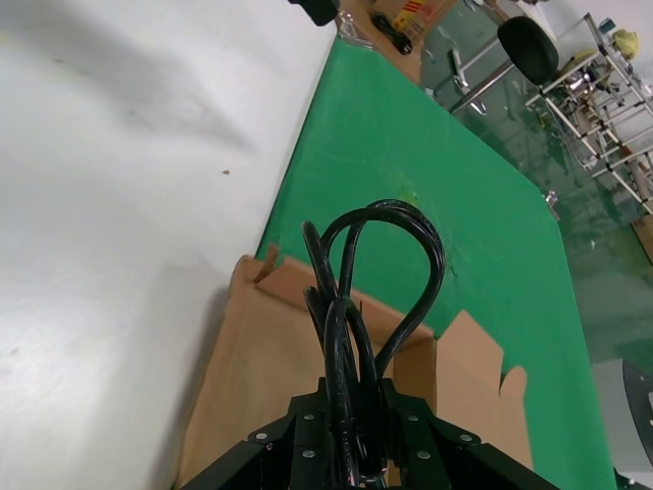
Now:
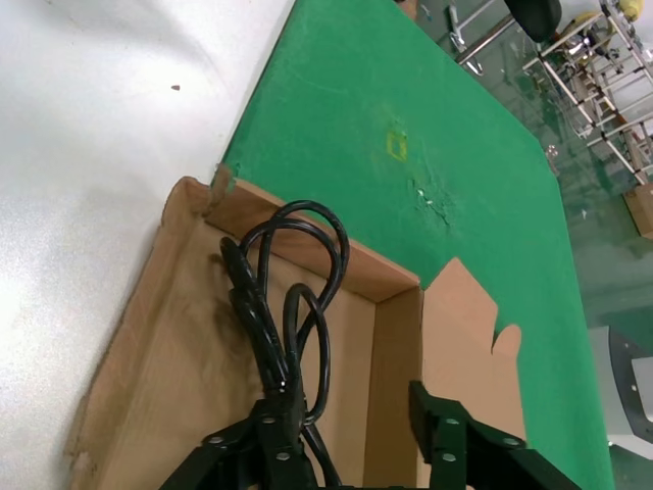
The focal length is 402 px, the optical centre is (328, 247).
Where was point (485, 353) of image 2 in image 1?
[493, 394]
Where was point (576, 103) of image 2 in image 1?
[580, 136]
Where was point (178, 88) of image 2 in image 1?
[227, 172]
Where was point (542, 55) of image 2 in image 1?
[543, 92]
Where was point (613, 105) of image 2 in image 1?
[616, 137]
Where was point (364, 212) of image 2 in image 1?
[382, 269]
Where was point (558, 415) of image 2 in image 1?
[565, 452]
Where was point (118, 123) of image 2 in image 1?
[184, 207]
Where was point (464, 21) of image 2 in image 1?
[467, 63]
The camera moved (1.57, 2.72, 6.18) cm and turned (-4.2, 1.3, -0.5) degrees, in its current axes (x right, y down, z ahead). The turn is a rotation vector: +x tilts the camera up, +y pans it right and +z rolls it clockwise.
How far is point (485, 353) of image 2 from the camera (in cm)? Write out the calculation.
Same point in image 1: (493, 394)
Lens distortion: small
With the camera's turn undone = (493, 394) rotated by (4.2, -1.3, 0.5) degrees = (478, 362)
Disparity in y = 362 − 353 = 9 px, too small to triangulate
Estimated depth ≈ 42.5 cm
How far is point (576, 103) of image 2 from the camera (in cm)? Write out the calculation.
Same point in image 1: (580, 136)
Lens distortion: small
With the camera's turn undone = (580, 136) rotated by (4.2, -1.3, 0.5) degrees = (574, 108)
Disparity in y = 108 − 103 = 5 px, too small to triangulate
Estimated depth ≈ 411.7 cm
